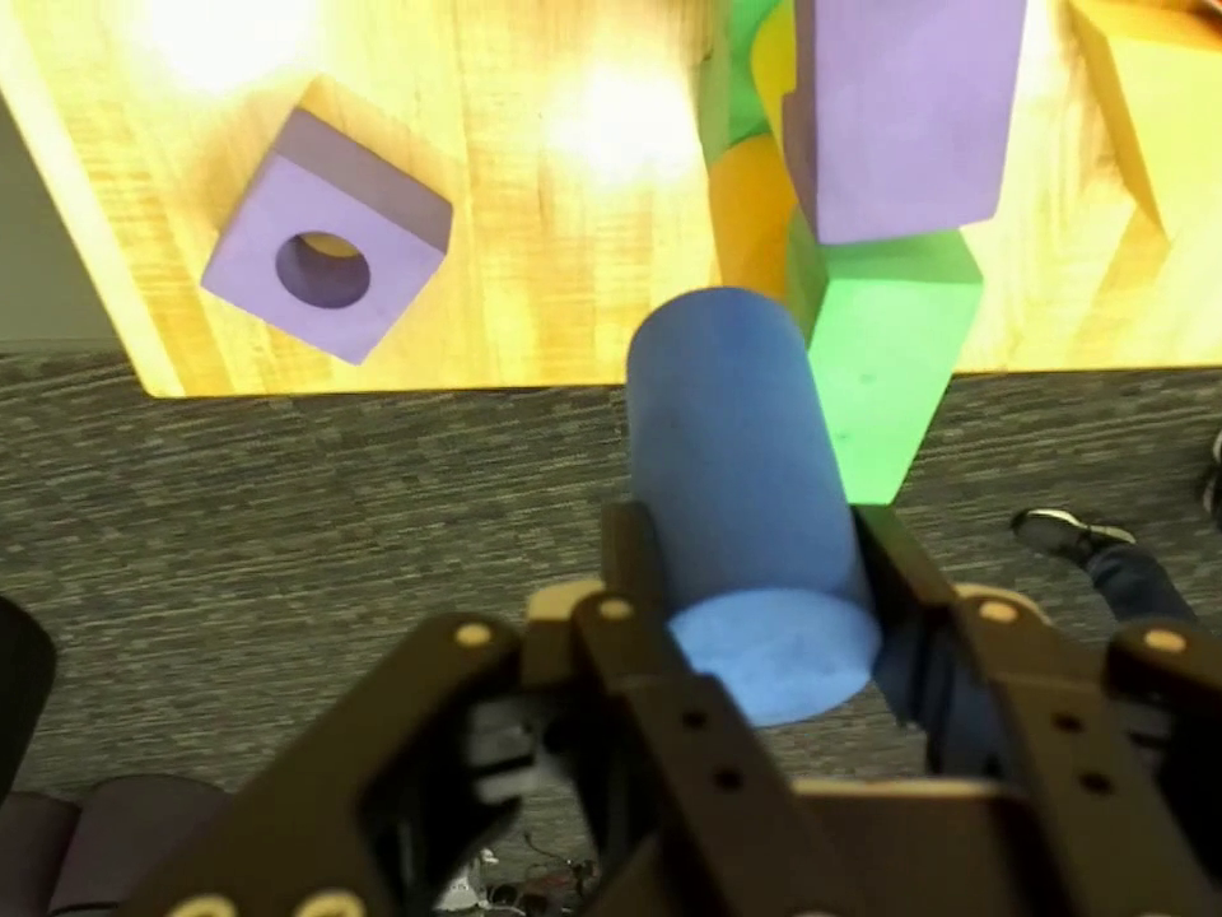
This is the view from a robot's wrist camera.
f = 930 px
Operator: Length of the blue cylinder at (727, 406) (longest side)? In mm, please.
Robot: About 87 mm
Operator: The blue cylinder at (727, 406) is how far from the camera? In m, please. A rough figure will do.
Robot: About 0.17 m
